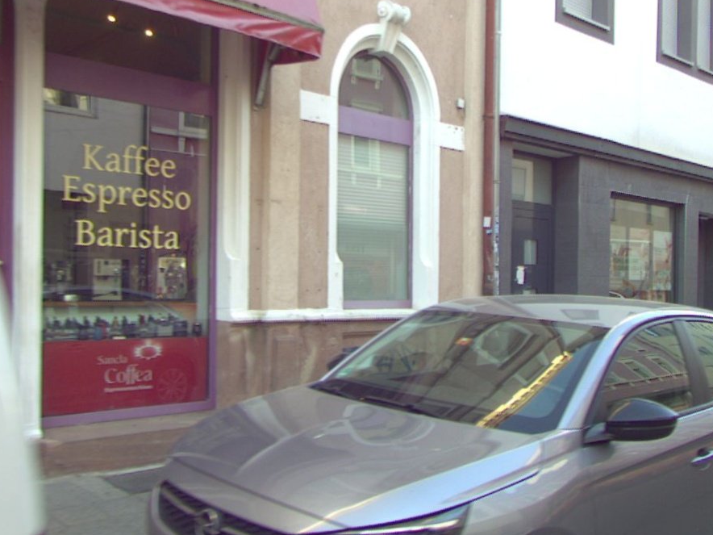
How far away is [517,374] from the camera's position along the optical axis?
471 cm

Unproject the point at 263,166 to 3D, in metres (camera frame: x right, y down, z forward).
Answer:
(-0.79, -0.82, 6.74)

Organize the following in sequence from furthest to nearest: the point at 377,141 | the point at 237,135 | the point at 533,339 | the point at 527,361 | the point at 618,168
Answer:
1. the point at 618,168
2. the point at 377,141
3. the point at 237,135
4. the point at 527,361
5. the point at 533,339

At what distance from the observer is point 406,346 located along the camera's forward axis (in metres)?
3.97

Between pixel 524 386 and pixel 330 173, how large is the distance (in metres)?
3.26

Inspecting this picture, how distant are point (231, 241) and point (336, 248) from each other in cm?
115

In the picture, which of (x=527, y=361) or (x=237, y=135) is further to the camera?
(x=237, y=135)

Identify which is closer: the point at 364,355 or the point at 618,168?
the point at 364,355

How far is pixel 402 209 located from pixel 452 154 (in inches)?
31.9

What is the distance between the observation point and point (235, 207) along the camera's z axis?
21.7 ft

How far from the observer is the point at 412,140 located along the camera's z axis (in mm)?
8394

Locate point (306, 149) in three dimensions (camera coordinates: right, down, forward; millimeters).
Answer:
(-457, -1001, 7082)

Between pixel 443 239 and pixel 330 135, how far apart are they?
6.07 feet

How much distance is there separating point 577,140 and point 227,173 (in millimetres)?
5052

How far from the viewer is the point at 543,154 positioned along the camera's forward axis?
10.4 m

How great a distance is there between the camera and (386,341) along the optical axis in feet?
13.9

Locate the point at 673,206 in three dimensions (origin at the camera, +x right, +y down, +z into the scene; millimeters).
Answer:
(4760, -893, 12721)

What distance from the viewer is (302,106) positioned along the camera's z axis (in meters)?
7.05

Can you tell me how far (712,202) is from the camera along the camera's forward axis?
42.6 ft

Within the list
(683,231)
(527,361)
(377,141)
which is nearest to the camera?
(527,361)

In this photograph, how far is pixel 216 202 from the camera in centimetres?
667

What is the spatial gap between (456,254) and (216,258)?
2974 millimetres

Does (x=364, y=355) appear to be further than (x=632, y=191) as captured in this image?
No
